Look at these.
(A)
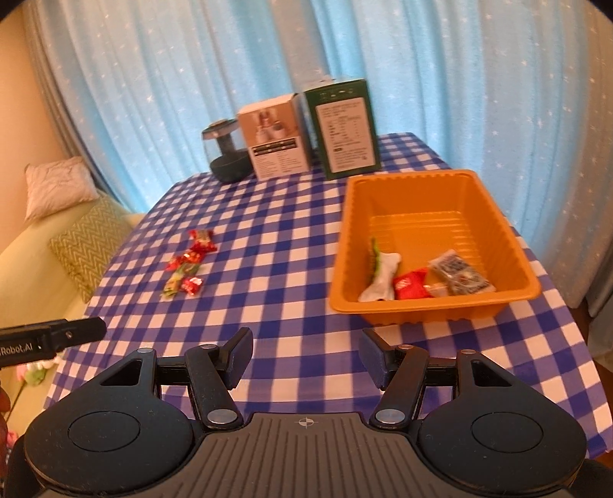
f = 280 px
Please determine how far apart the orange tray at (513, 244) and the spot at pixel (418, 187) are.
A string stretched from the orange tray at (513, 244) to the spot at pixel (418, 187) would measure 201mm.

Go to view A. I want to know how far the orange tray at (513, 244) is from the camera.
In camera coordinates, the orange tray at (513, 244) has a depth of 258mm.

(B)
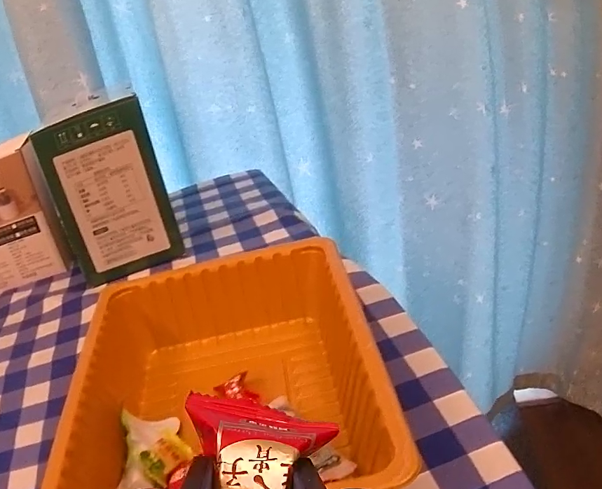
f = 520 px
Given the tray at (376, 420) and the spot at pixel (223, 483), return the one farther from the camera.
In terms of distance to the camera, between the tray at (376, 420) and the spot at pixel (223, 483) the larger belongs to the tray at (376, 420).

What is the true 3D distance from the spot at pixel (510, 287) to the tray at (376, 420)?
As the crow flies, the spot at pixel (510, 287) to the tray at (376, 420) is 857mm.

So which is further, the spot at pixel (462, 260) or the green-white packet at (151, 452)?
Out of the spot at pixel (462, 260) and the green-white packet at (151, 452), the one further from the camera is the spot at pixel (462, 260).

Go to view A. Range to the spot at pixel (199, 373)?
The z-distance from the camera to the spot at pixel (199, 373) is 75mm.

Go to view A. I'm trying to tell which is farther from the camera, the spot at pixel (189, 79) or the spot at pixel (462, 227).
Seen from the camera, of the spot at pixel (189, 79) and the spot at pixel (462, 227) the further one is the spot at pixel (189, 79).

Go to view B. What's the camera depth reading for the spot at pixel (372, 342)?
The depth of the spot at pixel (372, 342) is 330mm.

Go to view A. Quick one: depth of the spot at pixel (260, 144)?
In camera coordinates, the spot at pixel (260, 144) has a depth of 638mm.

